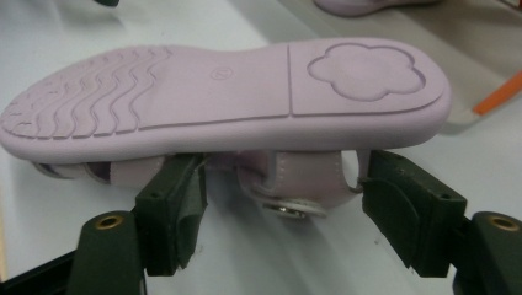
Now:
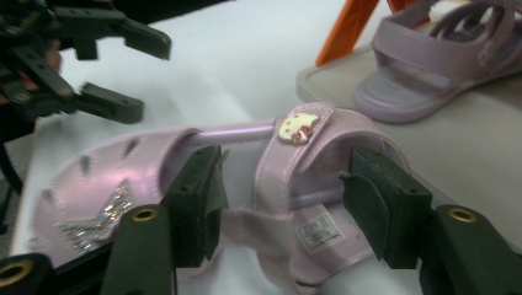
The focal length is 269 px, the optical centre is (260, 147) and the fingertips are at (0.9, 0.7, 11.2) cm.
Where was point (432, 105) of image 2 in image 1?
[368, 5]
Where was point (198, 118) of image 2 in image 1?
out of view
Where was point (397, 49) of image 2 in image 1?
out of view
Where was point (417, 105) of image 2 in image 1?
[359, 1]
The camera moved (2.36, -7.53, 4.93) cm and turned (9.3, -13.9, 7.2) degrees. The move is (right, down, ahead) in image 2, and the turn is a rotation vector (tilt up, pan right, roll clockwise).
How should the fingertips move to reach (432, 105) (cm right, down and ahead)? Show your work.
In image 1: (368, 5)
Lens distortion: small
Corrected for the turn = (368, 5) rotated by (-9.3, 13.9, -7.2) degrees = (423, 26)
Disparity in y = 26 − 105 = -79 px
Pixels from centre = 26 − 147 = -121 px
Depth = (focal length × move down − pixels from centre × move ahead) ÷ disparity = (269 × (-7.53) − (-121) × 4.93) ÷ (-79) = (-2025.57 − (-596.53)) ÷ (-79) = -1429.04 ÷ (-79) = 18.1 cm
Right of the camera = (x − centre x) × depth ÷ focal length = (432 − 260) × 18.1 ÷ 269 = 11.6 cm
Down from the camera = (y − centre y) × depth ÷ focal length = (105 − 147) × 18.1 ÷ 269 = -2.8 cm
Offset = (right, down, depth) − fingertips = (11.6, -2.8, 18.1) − (0.9, 0.7, 11.2) = (10.7, -3.5, 6.9) cm
If I closed now, would that point be between the fingertips? no
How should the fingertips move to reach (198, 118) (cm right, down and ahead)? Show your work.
In image 1: out of view, so can't triangulate
Estimated depth ≈ 24.4 cm
Right of the camera = (x − centre x) × depth ÷ focal length = (198 − 260) × 24.4 ÷ 269 = -5.6 cm
Down from the camera = (y − centre y) × depth ÷ focal length = (118 − 147) × 24.4 ÷ 269 = -2.6 cm
Offset = (right, down, depth) − fingertips = (-5.6, -2.6, 24.4) − (0.9, 0.7, 11.2) = (-6.5, -3.3, 13.2) cm
If I closed now, would that point be between the fingertips? no
